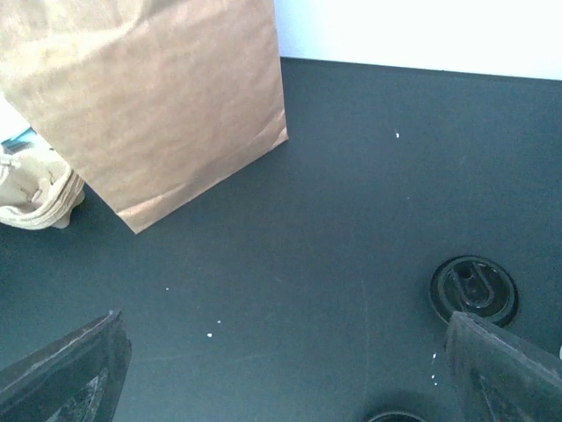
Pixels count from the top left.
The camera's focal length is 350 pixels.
If this image were displayed mirrored, would the part of the brown bag at (156, 94) show up on the right or left half? Format: JSON

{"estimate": "right"}

Moving the round black plastic lid at (472, 285) away from the photo's centre by pushing: which side is the pusher on, right or left? Format: JSON

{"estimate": "left"}

